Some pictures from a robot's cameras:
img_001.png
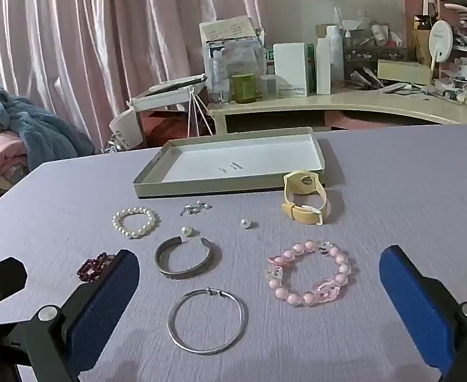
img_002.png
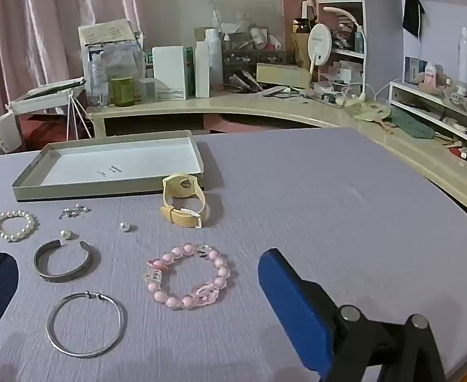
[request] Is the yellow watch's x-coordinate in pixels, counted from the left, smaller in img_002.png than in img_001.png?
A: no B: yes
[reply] B
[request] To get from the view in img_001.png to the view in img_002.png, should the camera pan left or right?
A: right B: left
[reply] A
